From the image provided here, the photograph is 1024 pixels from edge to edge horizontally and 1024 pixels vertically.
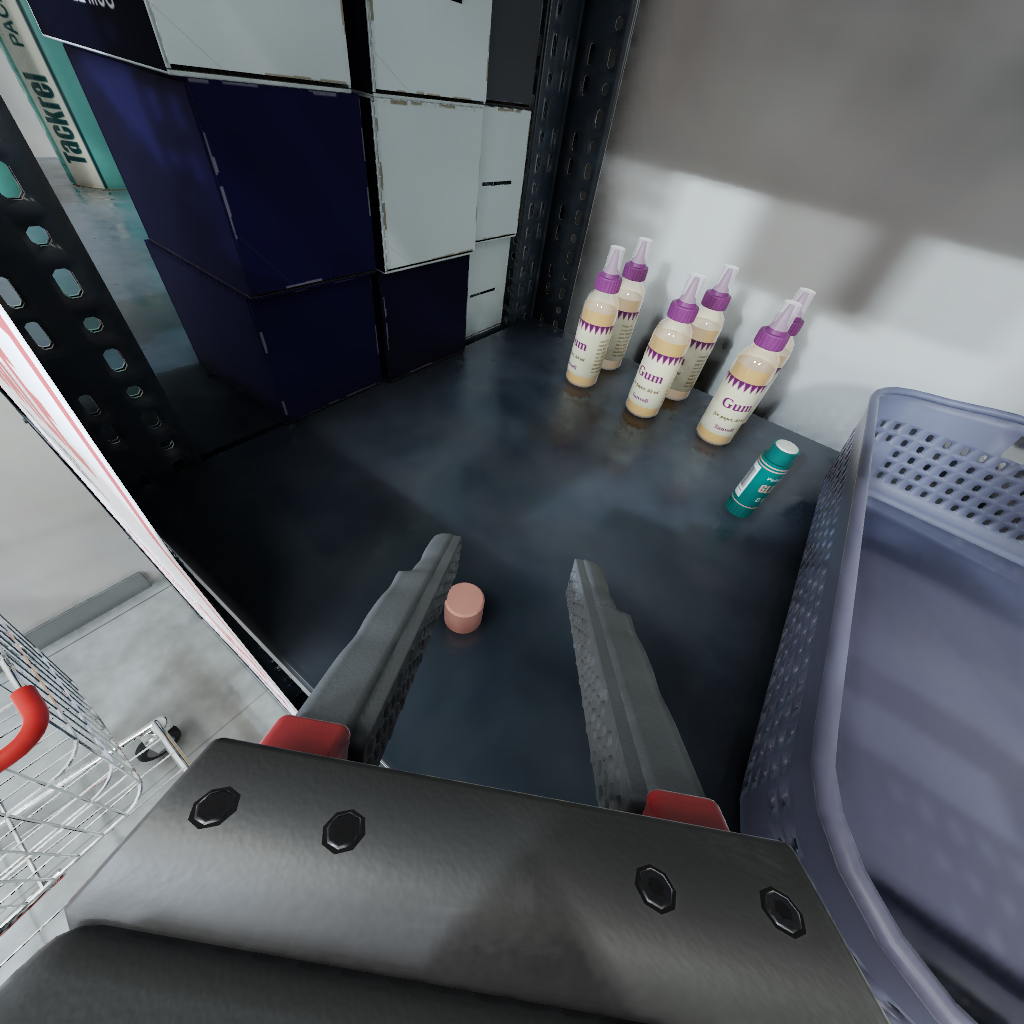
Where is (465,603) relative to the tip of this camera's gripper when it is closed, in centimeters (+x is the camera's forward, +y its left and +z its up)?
(4.6, 2.6, -2.6)

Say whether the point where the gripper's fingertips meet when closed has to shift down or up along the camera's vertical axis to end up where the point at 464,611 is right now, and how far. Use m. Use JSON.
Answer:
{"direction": "down", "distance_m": 0.030}

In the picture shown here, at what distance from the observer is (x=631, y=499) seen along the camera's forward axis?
12.39 inches

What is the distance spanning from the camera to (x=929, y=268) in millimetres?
323

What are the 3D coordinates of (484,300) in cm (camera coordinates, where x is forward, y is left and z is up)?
(44.7, 3.0, 23.3)

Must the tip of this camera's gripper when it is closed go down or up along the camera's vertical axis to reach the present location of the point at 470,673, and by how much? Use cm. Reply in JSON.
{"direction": "down", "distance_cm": 6.1}

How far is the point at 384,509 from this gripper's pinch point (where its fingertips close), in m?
0.141

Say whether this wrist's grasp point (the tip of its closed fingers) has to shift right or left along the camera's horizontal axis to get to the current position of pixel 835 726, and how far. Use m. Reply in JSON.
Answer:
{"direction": "right", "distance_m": 0.101}

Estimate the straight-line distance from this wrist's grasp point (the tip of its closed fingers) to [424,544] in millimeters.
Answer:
109

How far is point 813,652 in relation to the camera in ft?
0.559

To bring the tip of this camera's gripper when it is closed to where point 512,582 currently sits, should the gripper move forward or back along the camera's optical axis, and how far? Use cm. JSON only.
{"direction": "forward", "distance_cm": 8.2}

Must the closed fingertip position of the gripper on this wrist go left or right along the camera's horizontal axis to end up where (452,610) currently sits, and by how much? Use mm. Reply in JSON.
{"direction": "left", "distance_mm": 32}

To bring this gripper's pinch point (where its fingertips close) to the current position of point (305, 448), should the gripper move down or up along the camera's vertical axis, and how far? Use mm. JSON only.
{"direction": "up", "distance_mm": 70}

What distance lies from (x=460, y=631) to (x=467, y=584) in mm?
26

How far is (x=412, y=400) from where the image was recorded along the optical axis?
36.4 cm

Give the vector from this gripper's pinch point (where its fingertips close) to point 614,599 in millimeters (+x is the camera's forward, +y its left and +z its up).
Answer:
(84, -62, -32)

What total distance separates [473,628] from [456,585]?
26mm

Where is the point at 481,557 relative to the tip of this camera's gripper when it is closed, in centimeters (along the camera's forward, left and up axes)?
(9.2, 2.1, -0.7)

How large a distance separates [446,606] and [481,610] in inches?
0.73

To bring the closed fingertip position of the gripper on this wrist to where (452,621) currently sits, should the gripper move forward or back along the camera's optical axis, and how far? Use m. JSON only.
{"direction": "forward", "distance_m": 0.048}
